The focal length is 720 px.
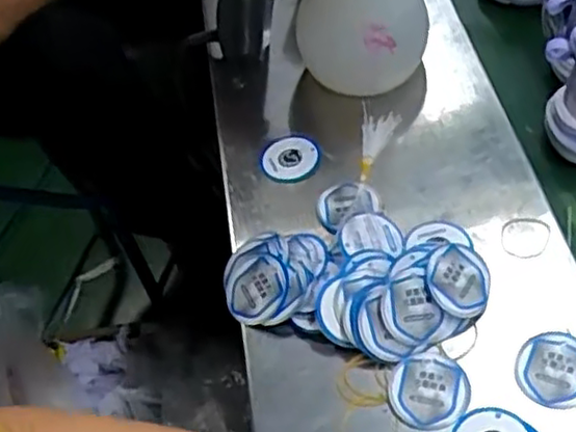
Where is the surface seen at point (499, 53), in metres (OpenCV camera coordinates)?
(0.200, -0.154, 0.678)

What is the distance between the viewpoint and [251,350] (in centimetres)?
48.0

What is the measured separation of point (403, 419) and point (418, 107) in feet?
0.924

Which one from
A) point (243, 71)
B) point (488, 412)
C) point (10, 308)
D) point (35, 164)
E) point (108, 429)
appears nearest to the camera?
point (108, 429)

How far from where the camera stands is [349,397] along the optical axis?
44.8cm

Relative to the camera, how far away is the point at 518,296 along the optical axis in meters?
0.475

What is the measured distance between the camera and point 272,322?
19.08 inches

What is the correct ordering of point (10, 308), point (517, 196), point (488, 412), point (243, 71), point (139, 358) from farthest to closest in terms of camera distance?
1. point (139, 358)
2. point (10, 308)
3. point (243, 71)
4. point (517, 196)
5. point (488, 412)

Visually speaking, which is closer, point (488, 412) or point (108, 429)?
point (108, 429)

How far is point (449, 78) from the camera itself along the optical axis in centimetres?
59.8

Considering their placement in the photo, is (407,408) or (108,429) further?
(407,408)

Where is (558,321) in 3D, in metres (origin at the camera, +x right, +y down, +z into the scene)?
(0.175, 0.068, 0.456)

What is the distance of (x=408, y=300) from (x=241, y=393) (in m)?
0.319

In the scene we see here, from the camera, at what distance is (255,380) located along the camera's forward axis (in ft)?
1.536

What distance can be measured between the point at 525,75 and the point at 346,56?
6.69 inches

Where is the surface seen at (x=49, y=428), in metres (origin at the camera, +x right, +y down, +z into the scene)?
(-0.120, 0.107, 0.366)

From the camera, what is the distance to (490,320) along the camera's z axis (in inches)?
18.50

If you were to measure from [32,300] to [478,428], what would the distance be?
2.009ft

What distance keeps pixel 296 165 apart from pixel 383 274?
0.430 feet

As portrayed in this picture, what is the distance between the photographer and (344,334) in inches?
18.40

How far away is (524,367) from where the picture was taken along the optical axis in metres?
0.441

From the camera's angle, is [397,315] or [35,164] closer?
[397,315]

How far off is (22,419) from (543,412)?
0.966 feet
